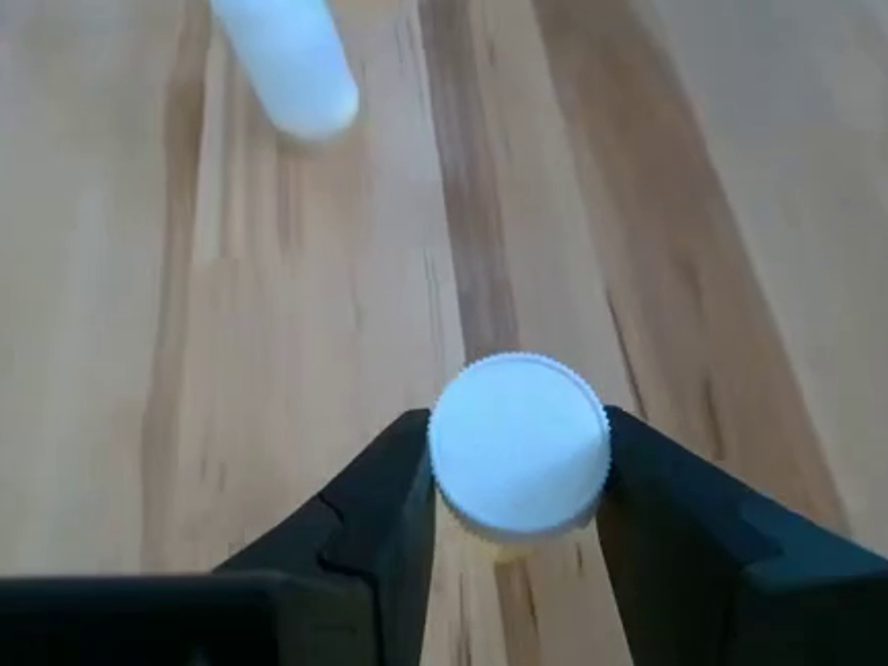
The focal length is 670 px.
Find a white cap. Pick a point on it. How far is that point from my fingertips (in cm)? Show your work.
Where the fingertips would meet: at (519, 434), depth ≈ 10.9 cm
White cap: at (519, 440), depth ≈ 9.3 cm
Forward = object depth − fingertip depth = 9.3 − 10.9 = -1.6 cm
Right of the fingertips ≈ -0.2 cm
Down from the fingertips ≈ -0.2 cm
Total distance = √(forward² + right² + down²) = √((-1.6)² + (-0.2)² + (-0.2)²) = 1.6 cm
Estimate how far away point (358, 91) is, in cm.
25.1
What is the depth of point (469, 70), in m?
0.25
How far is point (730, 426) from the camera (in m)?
0.18
